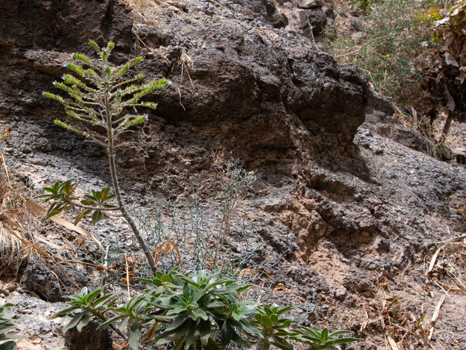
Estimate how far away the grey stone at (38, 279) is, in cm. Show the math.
Edges: (21, 275), (61, 300)
Physical size ≈ 20.4 cm
Apparent size = √((61 − 21)² + (300 − 275)²) = 47 px
Focal length ≈ 470 px
Depth = focal length × physical size ÷ apparent size = 470 × 20.4 ÷ 47 = 204.0 cm
